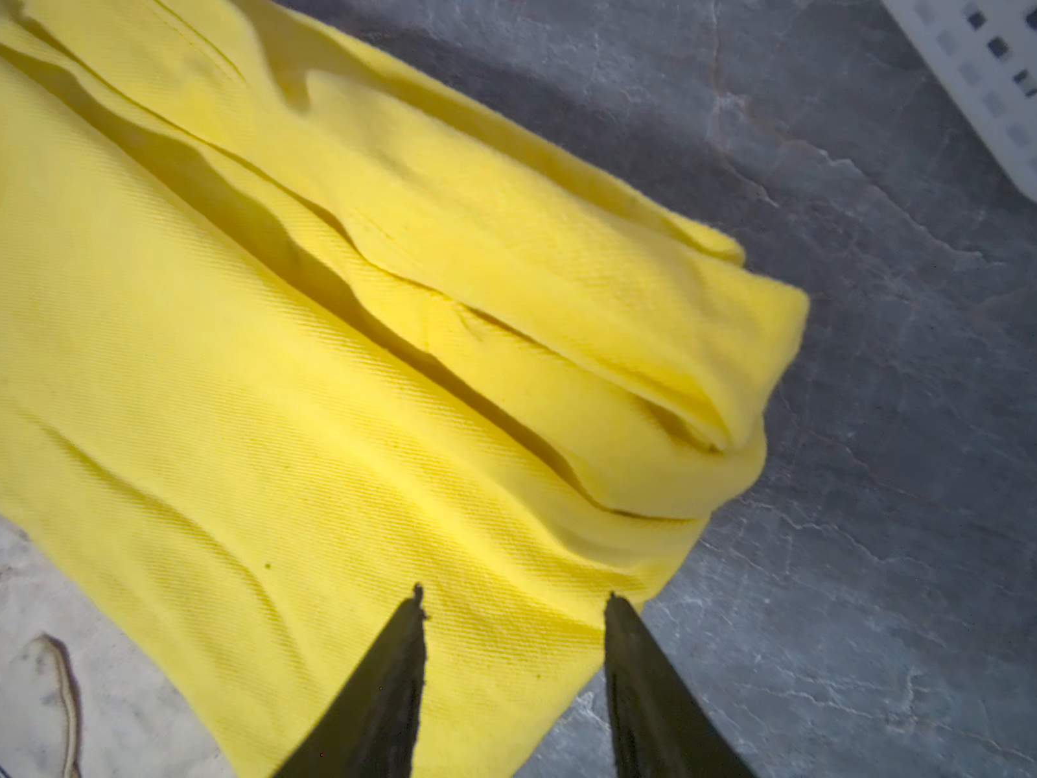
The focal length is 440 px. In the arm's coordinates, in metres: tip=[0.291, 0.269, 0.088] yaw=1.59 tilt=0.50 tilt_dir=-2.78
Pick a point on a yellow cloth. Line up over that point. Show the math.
Yellow cloth: pixel (313, 349)
Going straight down, the gripper lands at: (530, 562)
Gap right in the image ≈ -0.072 m
Gap up in the image ≈ 0.060 m
Image right, in the arm's axes = (cos(yaw), sin(yaw)) = (cos(1.59), sin(1.59)) = (-0.019, 1.000)
Image up, in the arm's axes = (-sin(yaw), cos(yaw)) = (-1.000, -0.019)
Move = gap right × image right + gap up × image up = -0.072 × (-0.019, 1.000) + 0.060 × (-1.000, -0.019) = (-0.059, -0.073) m
New position = tip + move = (0.291, 0.269) + (-0.059, -0.073) = (0.232, 0.196) m
Length of the move = √((-0.059)² + (-0.073)²) = 0.094 m
Lined up before the move (within 0.02 m)? 0.094 ≥ 0.02, so no
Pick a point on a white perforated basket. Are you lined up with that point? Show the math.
White perforated basket: pixel (1013, 87)
Going straight down, the gripper lands at: (530, 562)
Gap right in the image ≈ 0.126 m
Gap up in the image ≈ 0.124 m
Image right, in the arm's axes = (cos(yaw), sin(yaw)) = (cos(1.59), sin(1.59)) = (-0.019, 1.000)
Image up, in the arm's axes = (-sin(yaw), cos(yaw)) = (-1.000, -0.019)
Move = gap right × image right + gap up × image up = 0.126 × (-0.019, 1.000) + 0.124 × (-1.000, -0.019) = (-0.126, 0.124) m
New position = tip + move = (0.291, 0.269) + (-0.126, 0.124) = (0.165, 0.393) m
Length of the move = √((-0.126)² + 0.124²) = 0.177 m
Lined up (within 0.02 m)? 0.177 ≥ 0.02, so no
